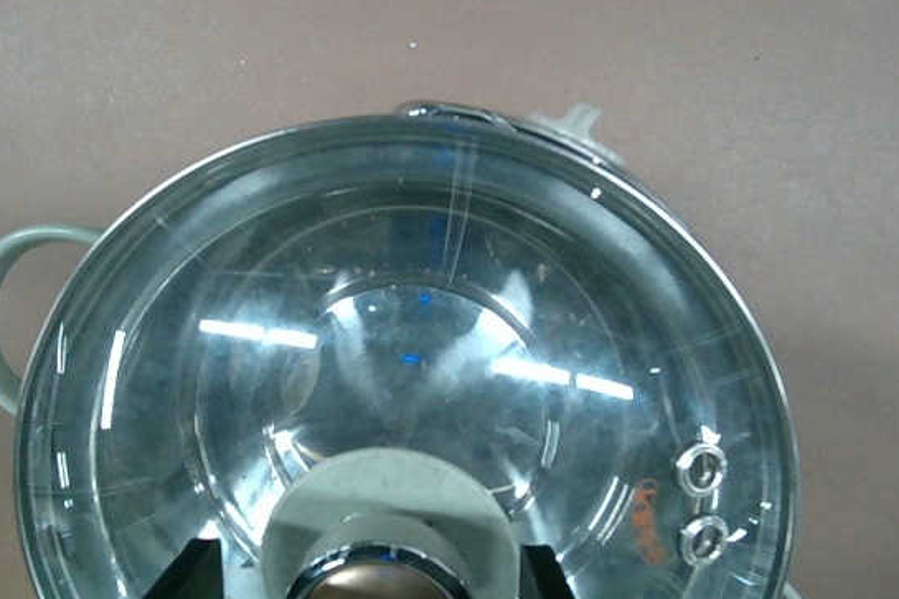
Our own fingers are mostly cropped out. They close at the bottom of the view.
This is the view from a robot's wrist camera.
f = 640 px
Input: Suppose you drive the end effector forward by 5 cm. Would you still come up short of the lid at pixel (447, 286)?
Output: no
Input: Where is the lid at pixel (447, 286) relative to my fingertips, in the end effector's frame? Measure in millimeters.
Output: right by 21 mm / up by 78 mm / forward by 38 mm
